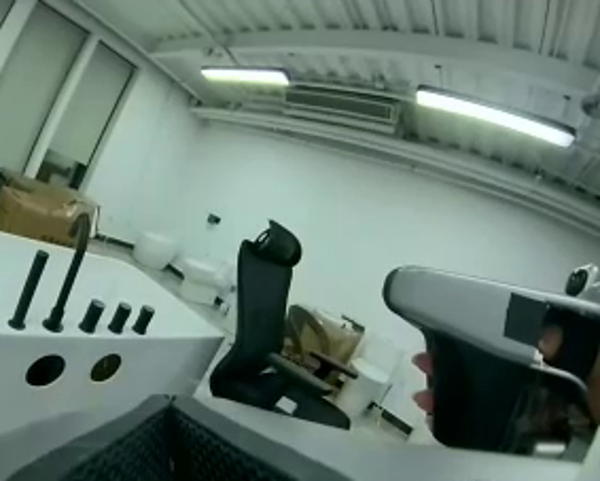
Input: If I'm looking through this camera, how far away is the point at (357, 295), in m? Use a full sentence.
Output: The z-distance from the camera to the point at (357, 295) is 3.888 m.
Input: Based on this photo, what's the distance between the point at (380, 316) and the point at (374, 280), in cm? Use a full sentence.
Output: Between the point at (380, 316) and the point at (374, 280), the distance is 41.1 cm.
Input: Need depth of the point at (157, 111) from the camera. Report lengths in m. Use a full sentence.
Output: The camera is separated from the point at (157, 111) by 4.438 m.
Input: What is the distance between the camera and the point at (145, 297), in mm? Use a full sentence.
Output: The range from the camera to the point at (145, 297) is 1412 mm.
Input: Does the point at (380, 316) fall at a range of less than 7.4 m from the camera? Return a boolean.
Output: true
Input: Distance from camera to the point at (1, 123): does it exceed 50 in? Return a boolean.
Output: true
